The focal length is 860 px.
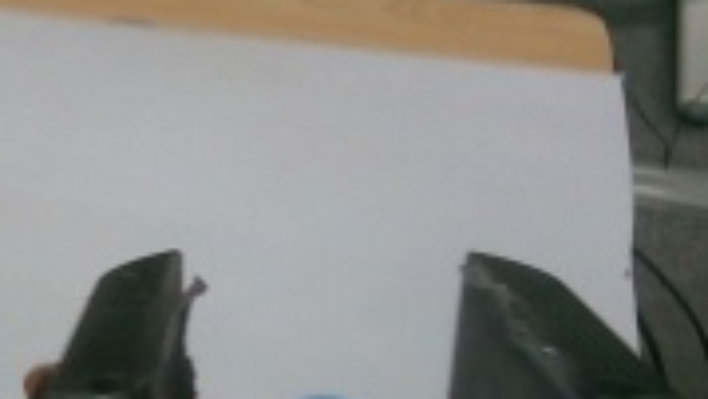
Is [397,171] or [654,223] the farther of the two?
[654,223]

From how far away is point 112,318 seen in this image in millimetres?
84

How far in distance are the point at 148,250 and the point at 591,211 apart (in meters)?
0.17

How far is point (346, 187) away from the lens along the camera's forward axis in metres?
0.34

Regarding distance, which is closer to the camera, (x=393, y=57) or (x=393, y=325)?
(x=393, y=325)

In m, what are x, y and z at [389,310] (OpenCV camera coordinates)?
(0.011, 0.038, 0.292)

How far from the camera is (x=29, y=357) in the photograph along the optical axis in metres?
0.27

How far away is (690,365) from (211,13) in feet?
2.76

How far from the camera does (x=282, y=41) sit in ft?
1.37

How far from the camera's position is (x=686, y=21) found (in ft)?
5.30

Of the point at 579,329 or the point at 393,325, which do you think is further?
the point at 393,325

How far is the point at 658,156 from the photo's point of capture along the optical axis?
1.39 m

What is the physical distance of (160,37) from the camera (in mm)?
419

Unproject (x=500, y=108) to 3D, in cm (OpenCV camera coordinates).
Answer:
(6.0, -3.8, 38.2)

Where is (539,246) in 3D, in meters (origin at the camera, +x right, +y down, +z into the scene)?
(0.065, 0.018, 0.319)

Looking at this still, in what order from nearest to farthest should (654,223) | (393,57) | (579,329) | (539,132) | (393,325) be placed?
(579,329) < (393,325) < (539,132) < (393,57) < (654,223)

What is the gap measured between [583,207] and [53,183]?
0.671 ft

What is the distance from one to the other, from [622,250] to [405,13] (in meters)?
0.21

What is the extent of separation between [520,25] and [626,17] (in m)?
1.32

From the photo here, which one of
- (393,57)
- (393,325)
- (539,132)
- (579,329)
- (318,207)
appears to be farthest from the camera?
(393,57)

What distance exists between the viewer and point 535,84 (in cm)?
39.6

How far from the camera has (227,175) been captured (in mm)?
342

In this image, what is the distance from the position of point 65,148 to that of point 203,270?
96 mm
